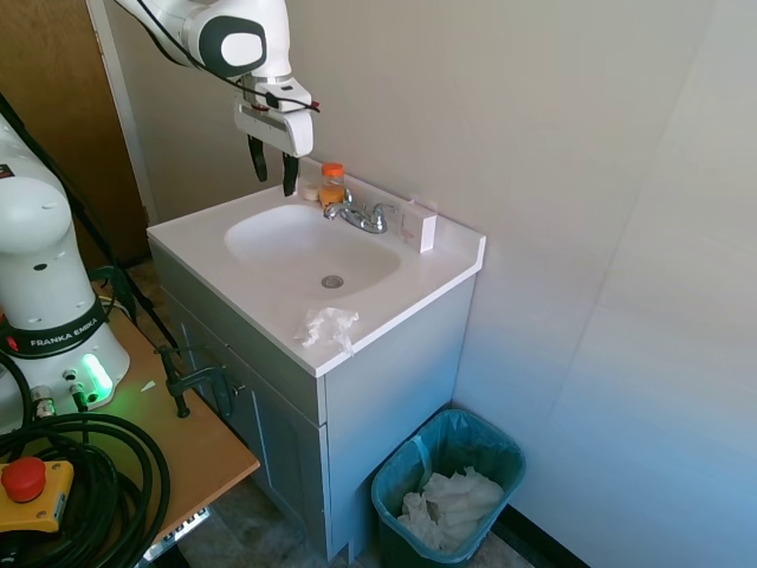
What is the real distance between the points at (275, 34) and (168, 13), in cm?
16.0
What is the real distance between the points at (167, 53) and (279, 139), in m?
0.215
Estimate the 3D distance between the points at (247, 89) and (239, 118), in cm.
11.3
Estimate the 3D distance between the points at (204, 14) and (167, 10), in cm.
8.7
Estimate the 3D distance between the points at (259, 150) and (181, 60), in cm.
21.5
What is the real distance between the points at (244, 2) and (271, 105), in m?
0.150
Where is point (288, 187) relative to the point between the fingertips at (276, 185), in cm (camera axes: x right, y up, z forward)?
3.2, -1.3, -3.9
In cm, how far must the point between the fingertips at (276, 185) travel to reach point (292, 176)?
6.4
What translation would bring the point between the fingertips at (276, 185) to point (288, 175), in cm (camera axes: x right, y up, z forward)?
3.5, 0.5, -5.9
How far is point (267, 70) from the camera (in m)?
0.768
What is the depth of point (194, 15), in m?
0.680
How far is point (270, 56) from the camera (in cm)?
75.7
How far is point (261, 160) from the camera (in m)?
0.932
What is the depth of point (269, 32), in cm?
73.5
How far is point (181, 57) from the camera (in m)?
0.728
